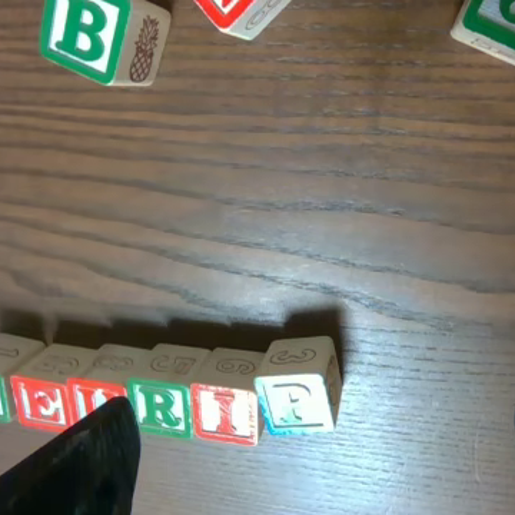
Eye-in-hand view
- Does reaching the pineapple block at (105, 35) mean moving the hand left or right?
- left
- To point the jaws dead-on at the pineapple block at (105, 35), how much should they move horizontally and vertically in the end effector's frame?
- 7.1 centimetres left; 7.4 centimetres up
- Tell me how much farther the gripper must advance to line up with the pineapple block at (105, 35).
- 10.2 centimetres
